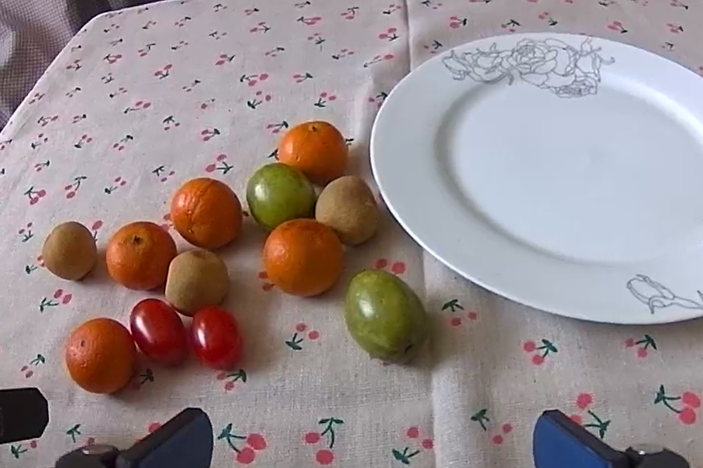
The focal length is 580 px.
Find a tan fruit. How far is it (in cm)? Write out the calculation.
Pixel: (349, 210)
Opposite edges: (325, 188), (376, 231)
Size in the image = sqrt((376 - 325)^2 + (231 - 188)^2) = 67 px
Real size ≈ 2.8 cm
Depth = focal length * real size / size in the image = 580 * 2.8 / 67 = 24.2 cm
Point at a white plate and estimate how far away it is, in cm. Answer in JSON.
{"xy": [581, 178], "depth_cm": 24.9}
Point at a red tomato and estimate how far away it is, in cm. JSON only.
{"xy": [159, 335], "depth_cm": 20.9}
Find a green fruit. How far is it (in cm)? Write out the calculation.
Pixel: (387, 321)
Opposite edges: (349, 284), (419, 347)
Size in the image = sqrt((419 - 349)^2 + (347 - 284)^2) = 94 px
Real size ≈ 3.3 cm
Depth = focal length * real size / size in the image = 580 * 3.3 / 94 = 20.4 cm
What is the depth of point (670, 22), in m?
0.338
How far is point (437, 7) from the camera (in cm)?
36.7
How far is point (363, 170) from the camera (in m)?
0.272
